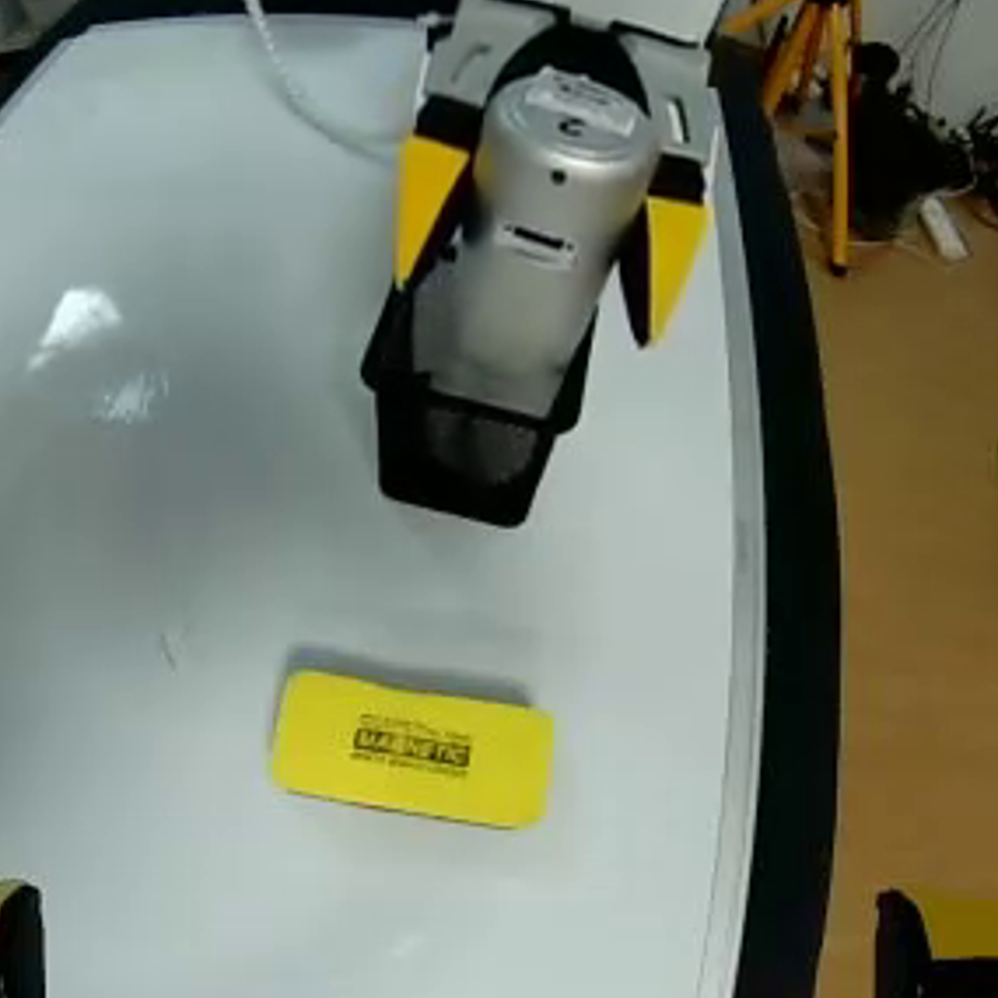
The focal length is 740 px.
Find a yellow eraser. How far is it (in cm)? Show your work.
Location: (358, 740)
Opposite edges: (279, 728), (548, 773)
Size in the image = √((548 - 279)² + (773 - 728)²) = 273 px
Actual size ≈ 10.8 cm
Depth = focal length · actual size / size in the image = 740 · 10.8 / 273 = 29.3 cm
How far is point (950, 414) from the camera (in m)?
1.397
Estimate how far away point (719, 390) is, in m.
0.383
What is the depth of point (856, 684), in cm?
117.3
